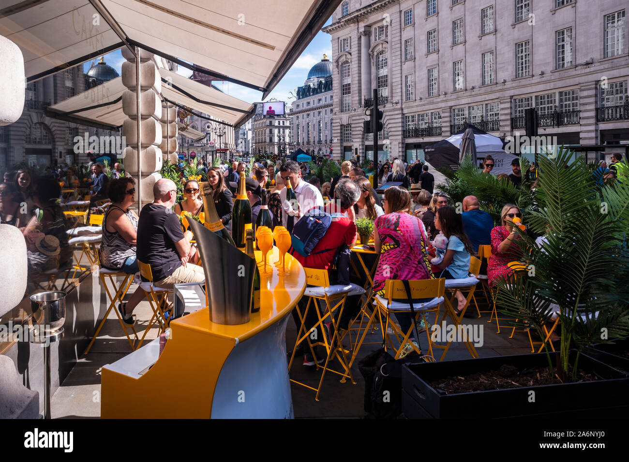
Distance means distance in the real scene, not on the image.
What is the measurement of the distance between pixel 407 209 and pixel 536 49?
29.2 m

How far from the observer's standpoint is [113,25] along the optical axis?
6.51 metres

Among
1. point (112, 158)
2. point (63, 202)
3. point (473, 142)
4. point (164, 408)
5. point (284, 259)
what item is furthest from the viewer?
point (473, 142)

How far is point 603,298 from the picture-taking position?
105 inches

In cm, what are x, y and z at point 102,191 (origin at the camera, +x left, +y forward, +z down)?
(277, 629, -52)

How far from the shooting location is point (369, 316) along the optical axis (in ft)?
17.1

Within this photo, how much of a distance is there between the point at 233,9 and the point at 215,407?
432 centimetres

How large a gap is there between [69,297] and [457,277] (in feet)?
12.3

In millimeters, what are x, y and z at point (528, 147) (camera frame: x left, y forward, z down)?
(-3850, 8680, -1513)

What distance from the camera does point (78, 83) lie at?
4930 mm

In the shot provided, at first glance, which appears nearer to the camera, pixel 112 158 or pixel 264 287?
pixel 264 287

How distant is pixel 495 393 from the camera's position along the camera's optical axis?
2451 mm

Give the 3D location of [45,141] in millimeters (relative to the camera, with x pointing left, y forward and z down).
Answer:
(2004, 3584, -664)

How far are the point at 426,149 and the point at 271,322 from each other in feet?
43.1

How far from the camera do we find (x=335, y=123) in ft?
180

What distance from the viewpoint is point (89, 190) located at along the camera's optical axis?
536cm

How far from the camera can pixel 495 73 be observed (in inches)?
1260

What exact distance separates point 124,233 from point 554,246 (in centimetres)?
391

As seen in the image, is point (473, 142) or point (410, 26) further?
point (410, 26)

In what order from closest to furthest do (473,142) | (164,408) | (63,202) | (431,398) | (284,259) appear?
1. (164,408)
2. (431,398)
3. (284,259)
4. (63,202)
5. (473,142)

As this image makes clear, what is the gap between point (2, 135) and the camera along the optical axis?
272 centimetres
